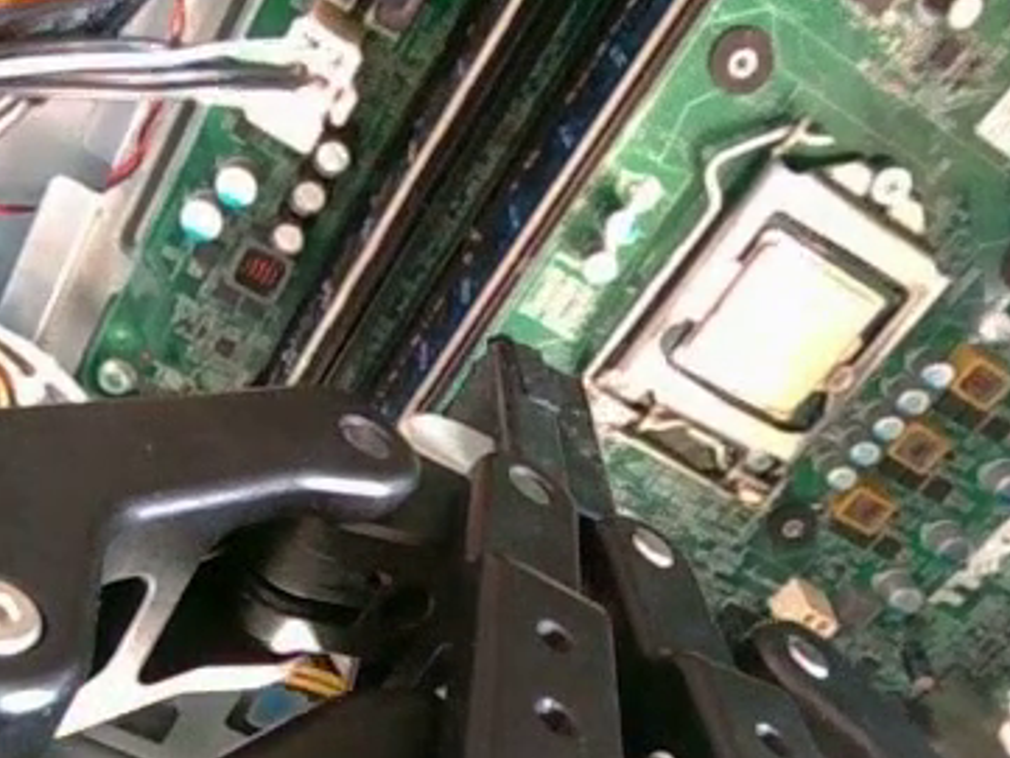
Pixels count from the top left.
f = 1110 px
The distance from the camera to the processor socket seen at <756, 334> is 22.5 centimeters.
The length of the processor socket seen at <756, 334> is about 6.6 centimeters.
